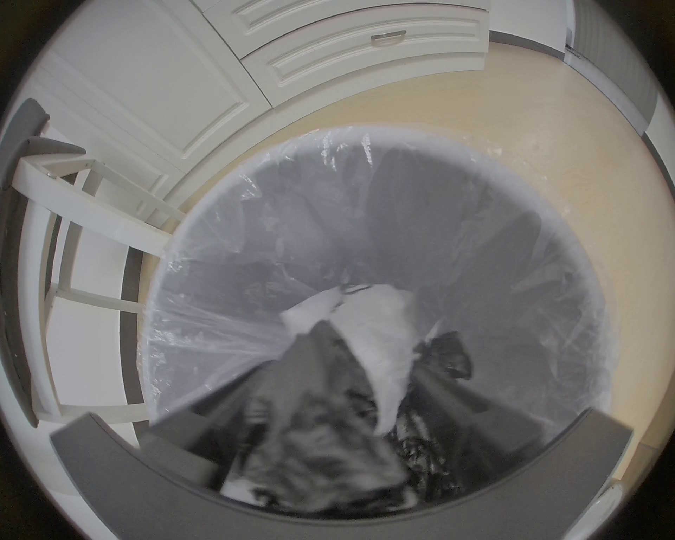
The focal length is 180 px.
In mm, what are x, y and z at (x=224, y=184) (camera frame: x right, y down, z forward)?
(-59, -45, 81)

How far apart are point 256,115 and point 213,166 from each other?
25.7cm

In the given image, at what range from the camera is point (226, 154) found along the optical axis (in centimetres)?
52.6

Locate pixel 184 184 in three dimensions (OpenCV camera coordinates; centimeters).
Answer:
(-60.9, -34.2, 54.7)

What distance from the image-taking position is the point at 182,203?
623mm

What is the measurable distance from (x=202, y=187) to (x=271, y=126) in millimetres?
369

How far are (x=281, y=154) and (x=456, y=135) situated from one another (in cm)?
42.9

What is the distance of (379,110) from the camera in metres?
0.38

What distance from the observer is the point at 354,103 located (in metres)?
0.43

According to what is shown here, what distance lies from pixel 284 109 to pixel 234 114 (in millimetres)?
159

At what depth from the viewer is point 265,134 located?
0.51 metres

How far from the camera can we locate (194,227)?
87mm

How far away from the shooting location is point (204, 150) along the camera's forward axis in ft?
1.52

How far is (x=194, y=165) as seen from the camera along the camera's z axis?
1.627 ft

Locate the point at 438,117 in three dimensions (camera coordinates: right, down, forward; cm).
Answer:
(24.0, -36.4, 32.0)

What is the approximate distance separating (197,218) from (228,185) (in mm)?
26

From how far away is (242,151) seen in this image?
53.8 cm
